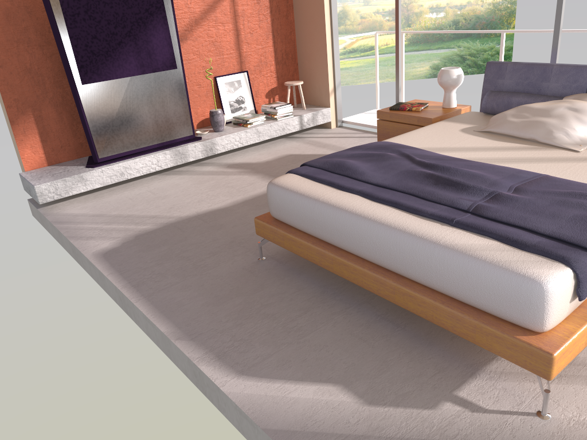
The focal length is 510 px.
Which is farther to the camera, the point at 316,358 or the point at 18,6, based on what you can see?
the point at 18,6

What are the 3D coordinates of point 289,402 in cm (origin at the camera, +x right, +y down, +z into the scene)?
(-2, 79, 221)

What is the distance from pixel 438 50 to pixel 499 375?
22230mm

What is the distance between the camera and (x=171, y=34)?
505 cm

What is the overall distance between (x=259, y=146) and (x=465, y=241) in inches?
162

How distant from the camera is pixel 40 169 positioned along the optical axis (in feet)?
16.2

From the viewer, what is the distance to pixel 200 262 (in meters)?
3.47

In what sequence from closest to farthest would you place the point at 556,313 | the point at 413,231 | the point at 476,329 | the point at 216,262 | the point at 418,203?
the point at 556,313 < the point at 476,329 < the point at 413,231 < the point at 418,203 < the point at 216,262

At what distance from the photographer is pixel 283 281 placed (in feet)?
10.3

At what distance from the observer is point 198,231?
394cm

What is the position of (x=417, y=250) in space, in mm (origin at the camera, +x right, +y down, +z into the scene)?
(565, 137, 2313)

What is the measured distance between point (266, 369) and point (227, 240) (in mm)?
1486

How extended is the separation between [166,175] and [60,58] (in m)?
1.48

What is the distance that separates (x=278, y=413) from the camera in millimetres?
2151

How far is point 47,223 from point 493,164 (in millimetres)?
3717

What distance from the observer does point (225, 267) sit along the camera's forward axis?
337cm

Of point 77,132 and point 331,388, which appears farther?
point 77,132

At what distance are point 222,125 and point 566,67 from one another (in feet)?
11.2

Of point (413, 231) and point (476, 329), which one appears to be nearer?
point (476, 329)

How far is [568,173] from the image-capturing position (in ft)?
9.29

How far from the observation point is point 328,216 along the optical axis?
276 centimetres

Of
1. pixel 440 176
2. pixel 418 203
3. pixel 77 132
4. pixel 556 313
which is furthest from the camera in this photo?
pixel 77 132

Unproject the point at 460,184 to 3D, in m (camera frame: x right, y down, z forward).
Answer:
(0.87, -0.19, 2.66)
